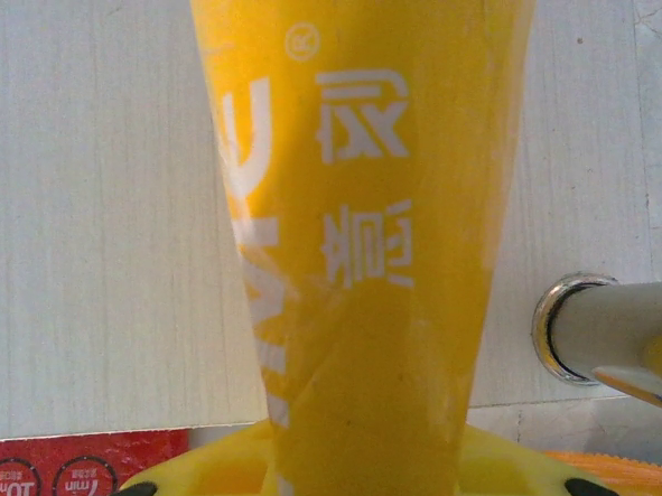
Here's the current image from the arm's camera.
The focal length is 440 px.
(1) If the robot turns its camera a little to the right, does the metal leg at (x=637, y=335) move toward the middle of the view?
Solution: yes
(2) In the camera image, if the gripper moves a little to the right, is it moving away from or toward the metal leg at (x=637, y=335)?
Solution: toward
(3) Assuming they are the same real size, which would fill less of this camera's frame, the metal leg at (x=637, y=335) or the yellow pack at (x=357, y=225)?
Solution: the metal leg
